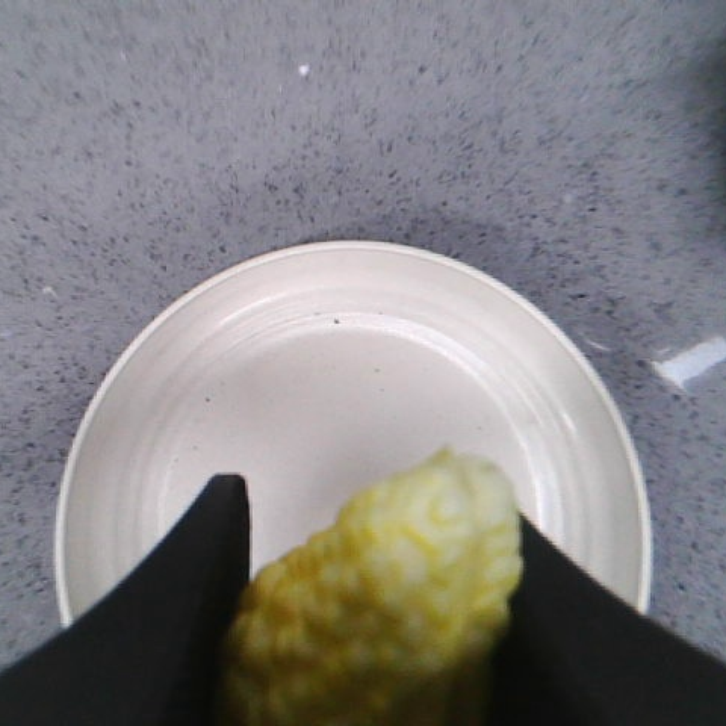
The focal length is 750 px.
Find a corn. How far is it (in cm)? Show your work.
Pixel: (375, 626)
Endpoints: (247, 587), (515, 587)
Size in the image = 515 - 247 = 268 px
Real size ≈ 3.1 cm
Distance = focal length * real size / size in the image = 750 * 3.1 / 268 = 8.7 cm
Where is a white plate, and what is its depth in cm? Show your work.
Pixel: (315, 369)
Endpoints: (77, 435), (621, 422)
Size in the image = sqrt((621 - 77)^2 + (435 - 422)^2) = 544 px
Real size ≈ 18.3 cm
Distance = focal length * real size / size in the image = 750 * 18.3 / 544 = 25.2 cm
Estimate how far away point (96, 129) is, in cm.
29.2
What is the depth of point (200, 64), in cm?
29.7
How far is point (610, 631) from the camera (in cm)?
7.4
